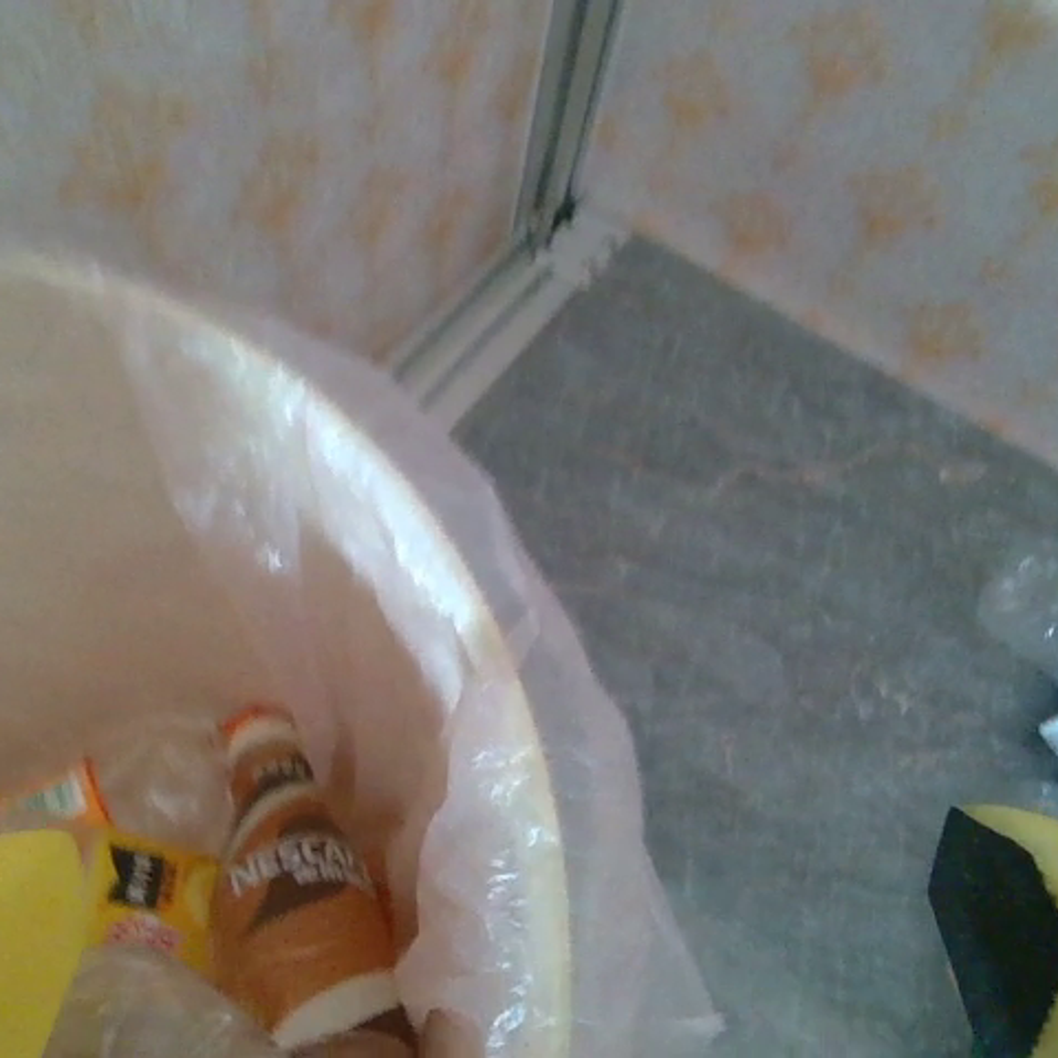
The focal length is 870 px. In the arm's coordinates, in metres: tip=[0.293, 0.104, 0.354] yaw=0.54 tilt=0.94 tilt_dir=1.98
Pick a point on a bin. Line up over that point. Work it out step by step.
Bin: at (510, 750)
Spot straight below the gripper: (442, 903)
Offset right in the picture ≈ 0.009 m
Offset up in the picture ≈ 0.023 m
Picture right, in the arm's axes = (cos(yaw), sin(yaw)) = (cos(0.54), sin(0.54)) = (0.858, 0.514)
Picture up, in the arm's axes = (-sin(yaw), cos(yaw)) = (-0.514, 0.858)
Move = offset right * picture right + offset up * picture up = 0.009 * (0.858, 0.514) + 0.023 * (-0.514, 0.858) = (-0.004, 0.024) m
Target = tip + move = (0.293, 0.104) + (-0.004, 0.024) = (0.289, 0.128) m
Distance to move = sqrt((-0.004)^2 + 0.024^2) = 0.024 m
Lined up before the move (within 0.02 m)? 0.024 >= 0.02, so no
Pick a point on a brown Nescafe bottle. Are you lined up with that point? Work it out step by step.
Brown Nescafe bottle: at (303, 891)
Spot straight below the gripper: (442, 903)
Offset right in the picture ≈ -0.031 m
Offset up in the picture ≈ 0.009 m
Picture right, in the arm's axes = (cos(yaw), sin(yaw)) = (cos(0.54), sin(0.54)) = (0.858, 0.514)
Picture up, in the arm's axes = (-sin(yaw), cos(yaw)) = (-0.514, 0.858)
Move = offset right * picture right + offset up * picture up = -0.031 * (0.858, 0.514) + 0.009 * (-0.514, 0.858) = (-0.031, -0.008) m
Target = tip + move = (0.293, 0.104) + (-0.031, -0.008) = (0.262, 0.096) m
Distance to move = sqrt((-0.031)^2 + (-0.008)^2) = 0.032 m
Lined up (within 0.02 m)? 0.032 >= 0.02, so no
